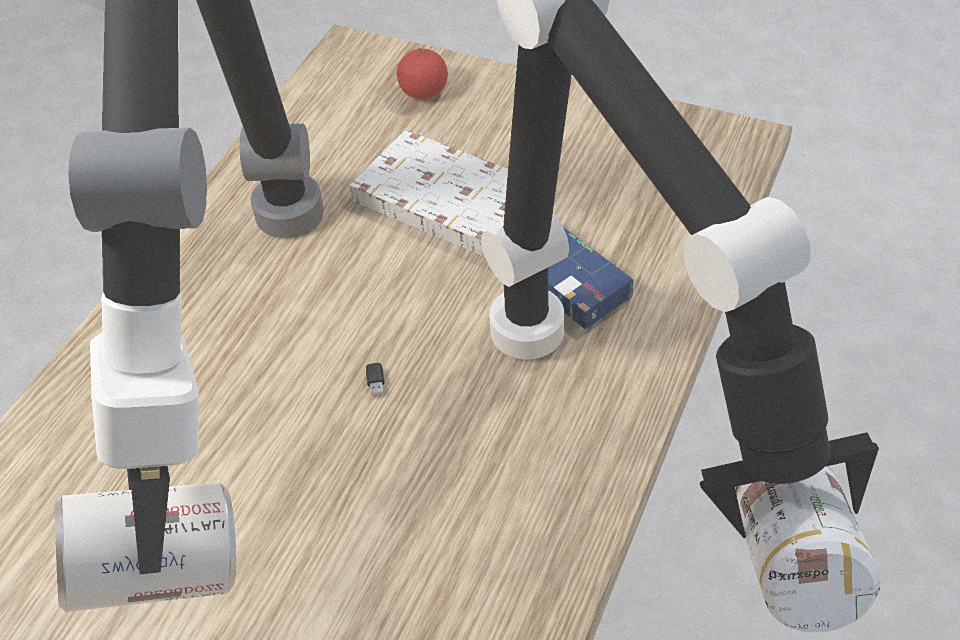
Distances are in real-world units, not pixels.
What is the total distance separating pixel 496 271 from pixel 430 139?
12.14 inches

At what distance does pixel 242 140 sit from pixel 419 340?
10.90 inches

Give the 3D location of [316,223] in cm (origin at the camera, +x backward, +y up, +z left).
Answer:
(-130.2, 10.5, 17.8)

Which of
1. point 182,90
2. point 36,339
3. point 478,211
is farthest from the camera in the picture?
point 182,90

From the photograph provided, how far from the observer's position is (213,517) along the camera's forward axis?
2.536 feet

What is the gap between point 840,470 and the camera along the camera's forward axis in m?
2.154

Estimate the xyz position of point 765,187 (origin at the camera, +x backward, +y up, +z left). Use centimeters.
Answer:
(-131.5, 14.6, -31.4)

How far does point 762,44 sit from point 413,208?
77.43 inches

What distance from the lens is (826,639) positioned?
6.369ft

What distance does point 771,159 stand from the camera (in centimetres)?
134.5

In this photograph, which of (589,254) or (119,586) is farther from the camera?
(589,254)

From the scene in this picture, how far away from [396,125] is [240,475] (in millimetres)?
506

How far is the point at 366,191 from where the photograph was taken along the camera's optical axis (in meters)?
1.305

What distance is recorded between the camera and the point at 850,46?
2.974 meters

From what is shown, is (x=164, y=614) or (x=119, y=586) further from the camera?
(x=164, y=614)

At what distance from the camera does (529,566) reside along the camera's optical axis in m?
1.019

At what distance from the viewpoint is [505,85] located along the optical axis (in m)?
1.456
